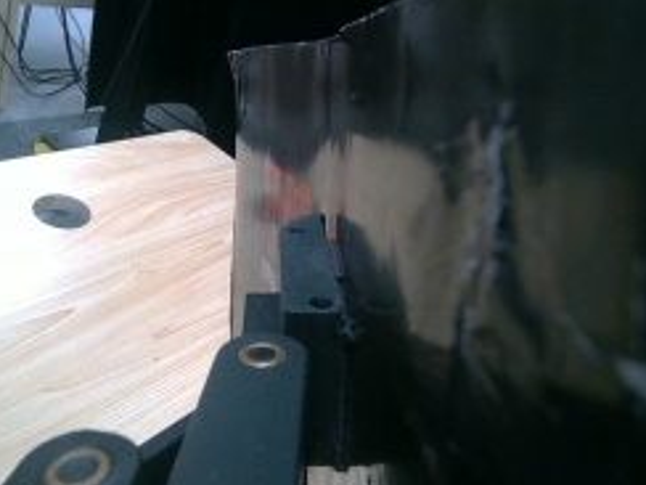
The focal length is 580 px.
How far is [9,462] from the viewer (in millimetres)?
310

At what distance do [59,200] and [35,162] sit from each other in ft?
0.193

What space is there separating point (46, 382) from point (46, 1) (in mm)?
1541

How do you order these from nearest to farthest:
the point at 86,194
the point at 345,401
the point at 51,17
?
the point at 345,401, the point at 86,194, the point at 51,17

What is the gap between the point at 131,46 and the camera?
58.54 inches

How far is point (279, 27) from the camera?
1587mm

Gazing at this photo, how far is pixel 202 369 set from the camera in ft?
1.384

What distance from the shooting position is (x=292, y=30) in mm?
1565

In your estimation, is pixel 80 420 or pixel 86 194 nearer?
pixel 80 420

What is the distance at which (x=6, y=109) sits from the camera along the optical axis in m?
1.635

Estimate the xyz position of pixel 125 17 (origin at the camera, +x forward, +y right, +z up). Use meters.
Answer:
(1.468, -0.522, 0.595)

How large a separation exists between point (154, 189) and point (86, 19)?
1507mm

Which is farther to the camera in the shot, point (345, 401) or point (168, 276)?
point (168, 276)

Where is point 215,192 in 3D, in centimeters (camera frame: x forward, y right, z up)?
(62.3, -11.9, 5.5)

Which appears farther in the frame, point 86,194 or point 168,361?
point 86,194

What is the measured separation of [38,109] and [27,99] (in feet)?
0.210

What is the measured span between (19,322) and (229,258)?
200mm

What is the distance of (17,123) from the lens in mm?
1604

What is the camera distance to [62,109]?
5.791ft

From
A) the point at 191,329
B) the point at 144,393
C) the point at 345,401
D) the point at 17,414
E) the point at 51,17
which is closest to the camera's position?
the point at 345,401

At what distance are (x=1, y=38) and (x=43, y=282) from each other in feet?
4.641

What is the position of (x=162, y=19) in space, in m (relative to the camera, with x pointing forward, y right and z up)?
(1.501, -0.432, 0.598)

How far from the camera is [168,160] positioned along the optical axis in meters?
0.634
